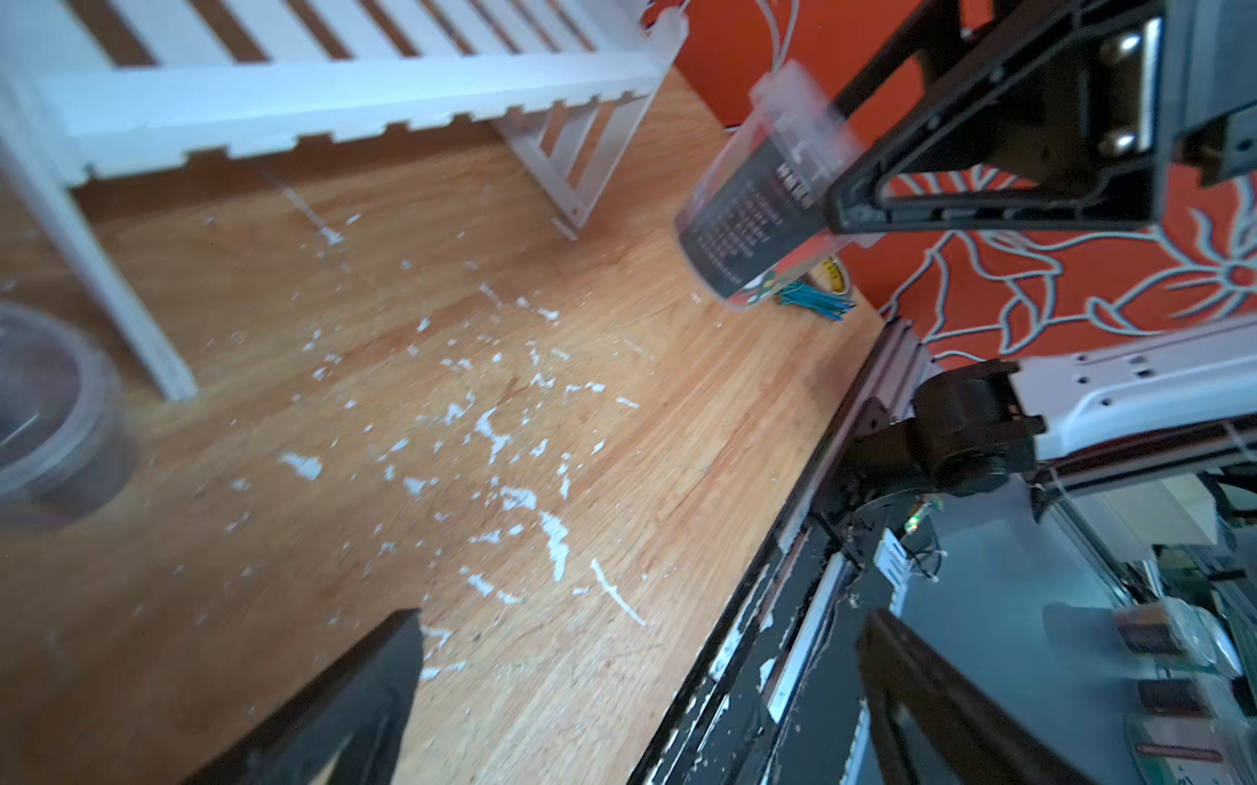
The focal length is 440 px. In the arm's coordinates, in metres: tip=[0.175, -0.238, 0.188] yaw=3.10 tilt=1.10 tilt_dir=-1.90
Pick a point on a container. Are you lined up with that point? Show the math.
Container: at (753, 233)
Where the gripper would land if it went straight down: (468, 655)
Gap right in the picture: about 0.044 m
Gap up in the picture: about 0.128 m
Picture right, in the arm's axes = (cos(yaw), sin(yaw)) = (cos(3.10), sin(3.10)) = (-0.999, 0.042)
Picture up, in the arm's axes = (-sin(yaw), cos(yaw)) = (-0.042, -0.999)
Move = gap right * picture right + gap up * picture up = 0.044 * (-0.999, 0.042) + 0.128 * (-0.042, -0.999) = (-0.049, -0.126) m
Goal = tip + move = (0.175, -0.238) + (-0.049, -0.126) = (0.126, -0.364) m
Distance to move = sqrt((-0.049)^2 + (-0.126)^2) = 0.135 m
Lined up (within 0.02 m)? 0.135 >= 0.02, so no
